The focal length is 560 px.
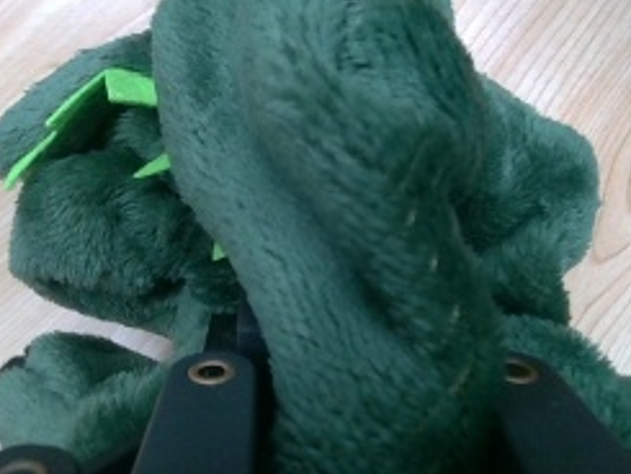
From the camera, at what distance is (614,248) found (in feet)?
0.745

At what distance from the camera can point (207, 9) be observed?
0.078 meters

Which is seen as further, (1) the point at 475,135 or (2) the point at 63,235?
(2) the point at 63,235

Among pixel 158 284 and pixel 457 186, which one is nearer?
pixel 457 186

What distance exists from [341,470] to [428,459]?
1.1 cm

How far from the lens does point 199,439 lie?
0.063 meters

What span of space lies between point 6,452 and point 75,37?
8.52 inches

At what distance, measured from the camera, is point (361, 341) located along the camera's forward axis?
70 mm

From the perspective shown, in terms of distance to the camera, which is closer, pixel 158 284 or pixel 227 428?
pixel 227 428

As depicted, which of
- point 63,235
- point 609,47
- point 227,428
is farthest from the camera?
point 609,47

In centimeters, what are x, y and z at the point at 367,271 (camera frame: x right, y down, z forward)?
(0.6, 0.4, 7.0)

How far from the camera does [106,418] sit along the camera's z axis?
83 mm

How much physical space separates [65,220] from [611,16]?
25.7 centimetres

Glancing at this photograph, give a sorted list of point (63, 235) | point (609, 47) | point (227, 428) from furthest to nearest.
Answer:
point (609, 47), point (63, 235), point (227, 428)

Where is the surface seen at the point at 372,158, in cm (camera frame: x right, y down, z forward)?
(0.7, -0.9, 6.8)

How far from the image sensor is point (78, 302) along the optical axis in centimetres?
12.6

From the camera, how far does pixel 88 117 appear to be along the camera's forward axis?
11.6 cm

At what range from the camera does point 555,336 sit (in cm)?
10.1

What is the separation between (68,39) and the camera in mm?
235

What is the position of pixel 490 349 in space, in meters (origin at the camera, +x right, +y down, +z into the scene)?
(0.022, 0.014, 0.073)

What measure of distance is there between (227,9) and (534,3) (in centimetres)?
22.8

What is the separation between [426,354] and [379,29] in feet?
0.136
